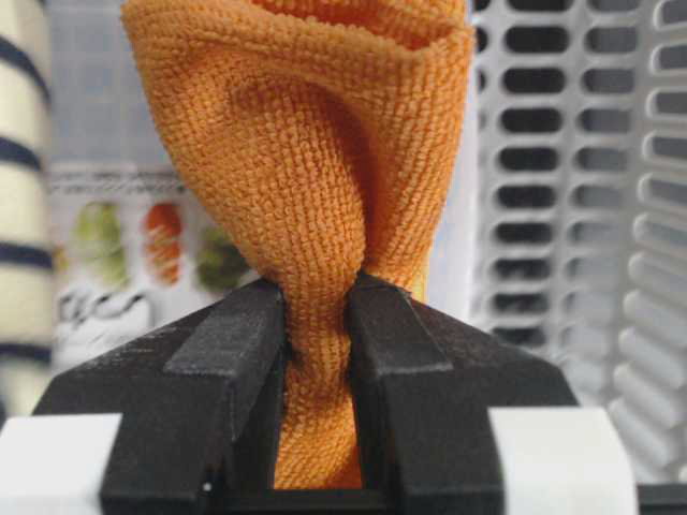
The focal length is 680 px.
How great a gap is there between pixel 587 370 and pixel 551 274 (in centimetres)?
3.9

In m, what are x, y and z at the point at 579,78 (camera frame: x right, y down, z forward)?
(0.078, -0.055, 0.213)

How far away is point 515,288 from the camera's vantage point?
233 millimetres

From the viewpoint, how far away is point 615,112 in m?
0.216

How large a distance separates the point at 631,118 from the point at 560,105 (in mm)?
23

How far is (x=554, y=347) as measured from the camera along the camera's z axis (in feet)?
0.785

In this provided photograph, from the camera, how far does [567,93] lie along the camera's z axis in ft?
0.703

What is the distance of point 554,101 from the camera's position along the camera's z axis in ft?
0.705

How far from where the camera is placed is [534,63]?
0.694 ft

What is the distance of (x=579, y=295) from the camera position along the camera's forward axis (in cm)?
23.5

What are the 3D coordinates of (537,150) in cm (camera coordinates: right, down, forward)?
(6.6, -3.3, 22.0)

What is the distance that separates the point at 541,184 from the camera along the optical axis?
0.733 ft

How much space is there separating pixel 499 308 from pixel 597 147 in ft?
0.203

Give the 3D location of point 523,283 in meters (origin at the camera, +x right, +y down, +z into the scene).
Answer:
(0.066, 0.010, 0.233)

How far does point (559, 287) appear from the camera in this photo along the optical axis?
0.235 metres
